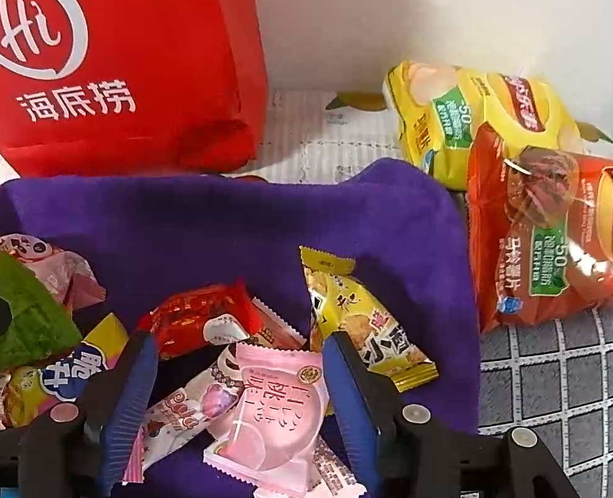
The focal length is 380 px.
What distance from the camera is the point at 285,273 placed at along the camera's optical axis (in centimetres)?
23.2

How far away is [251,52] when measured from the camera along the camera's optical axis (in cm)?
23.8

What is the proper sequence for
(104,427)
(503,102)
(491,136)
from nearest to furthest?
(104,427) < (491,136) < (503,102)

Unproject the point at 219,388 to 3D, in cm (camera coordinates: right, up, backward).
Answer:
(-4.2, -7.1, -18.0)

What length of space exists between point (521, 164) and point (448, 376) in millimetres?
126

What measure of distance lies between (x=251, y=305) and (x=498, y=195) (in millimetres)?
156

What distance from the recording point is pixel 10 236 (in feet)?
0.65

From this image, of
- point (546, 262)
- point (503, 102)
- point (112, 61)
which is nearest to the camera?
point (112, 61)

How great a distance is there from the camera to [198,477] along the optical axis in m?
0.17

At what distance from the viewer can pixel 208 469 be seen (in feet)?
0.58

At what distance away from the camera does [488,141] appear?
0.714ft

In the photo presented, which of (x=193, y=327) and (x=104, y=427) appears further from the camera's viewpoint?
(x=193, y=327)

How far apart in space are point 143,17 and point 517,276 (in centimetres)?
24.3

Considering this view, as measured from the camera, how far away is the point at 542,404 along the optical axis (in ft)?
0.64

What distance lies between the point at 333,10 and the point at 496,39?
154mm

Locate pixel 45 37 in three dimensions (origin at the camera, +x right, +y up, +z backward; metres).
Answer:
(-0.138, 0.118, -0.150)

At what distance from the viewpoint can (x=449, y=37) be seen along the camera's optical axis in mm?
286

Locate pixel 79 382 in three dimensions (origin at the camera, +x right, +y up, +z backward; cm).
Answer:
(-10.2, -6.3, -14.6)

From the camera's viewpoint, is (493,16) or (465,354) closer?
(465,354)

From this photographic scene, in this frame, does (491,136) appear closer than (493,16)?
Yes

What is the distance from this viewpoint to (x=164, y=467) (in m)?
0.17

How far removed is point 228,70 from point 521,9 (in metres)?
0.27

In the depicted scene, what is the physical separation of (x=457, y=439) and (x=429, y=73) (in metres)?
0.26
